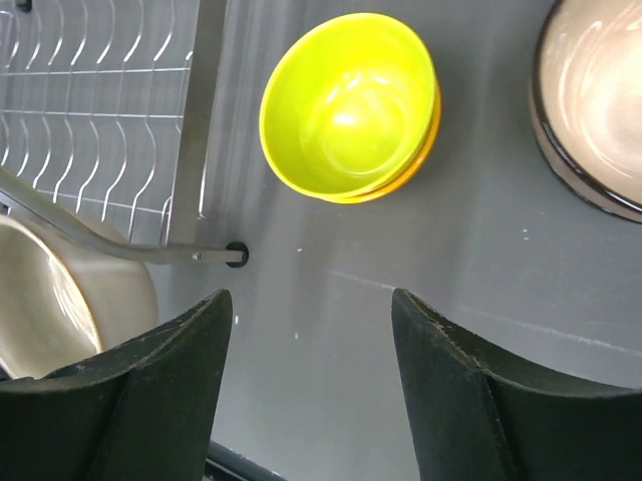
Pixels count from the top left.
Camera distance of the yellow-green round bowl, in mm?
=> 283
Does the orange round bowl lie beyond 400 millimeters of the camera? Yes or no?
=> no
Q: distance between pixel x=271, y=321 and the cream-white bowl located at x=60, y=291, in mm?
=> 166
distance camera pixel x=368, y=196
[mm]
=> 251
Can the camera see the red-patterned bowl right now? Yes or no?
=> no
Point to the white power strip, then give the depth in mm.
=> white power strip not visible
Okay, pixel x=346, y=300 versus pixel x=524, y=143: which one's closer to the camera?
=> pixel x=524, y=143
